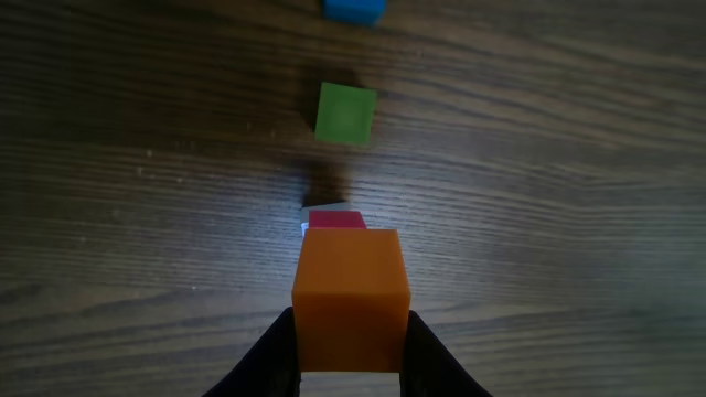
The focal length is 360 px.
What distance is the surface at [151, 304] from the camera at?
Approximately 207 millimetres.
i need the depth for the orange cube at [352, 297]
78 millimetres, roughly.
I'd like to know how much farther the surface at [537, 280] is than the green cube at [344, 113] from where the camera is.
Roughly 68 millimetres farther from the camera.
Is the separation between the surface at [79, 365] and the camera under 100 millimetres? Reply YES or NO.
NO
Need to know how much deeper the surface at [538, 379] is than the surface at [662, 83].
47 millimetres farther.
Is it the surface at [592, 25] or the surface at [384, 303] that's closer to the camera?
The surface at [384, 303] is closest.
